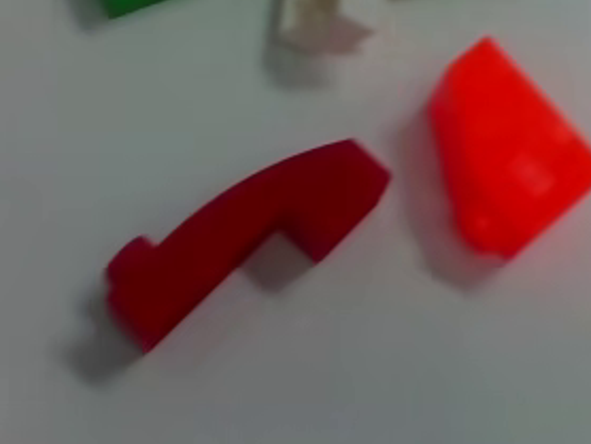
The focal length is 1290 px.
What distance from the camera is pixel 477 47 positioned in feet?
0.721

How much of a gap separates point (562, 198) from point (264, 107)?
54 millimetres

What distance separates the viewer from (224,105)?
0.229 m

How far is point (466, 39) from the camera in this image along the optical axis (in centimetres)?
23.7

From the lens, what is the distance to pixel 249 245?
0.212 meters

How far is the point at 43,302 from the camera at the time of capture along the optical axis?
0.706 ft

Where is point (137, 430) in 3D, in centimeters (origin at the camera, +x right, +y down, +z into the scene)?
(-2.6, 3.4, 21.1)

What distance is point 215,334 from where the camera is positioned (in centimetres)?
21.6

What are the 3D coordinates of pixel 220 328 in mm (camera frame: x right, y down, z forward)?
(-13, 18, 217)

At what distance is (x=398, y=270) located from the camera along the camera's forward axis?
223 mm

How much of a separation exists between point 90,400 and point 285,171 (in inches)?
1.94

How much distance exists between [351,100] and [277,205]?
0.098 feet

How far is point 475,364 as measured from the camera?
0.219m

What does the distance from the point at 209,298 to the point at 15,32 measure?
0.058 meters

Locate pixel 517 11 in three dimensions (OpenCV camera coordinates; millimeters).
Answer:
(41, -39, 239)

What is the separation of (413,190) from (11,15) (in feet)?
0.252

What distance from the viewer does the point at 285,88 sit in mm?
231
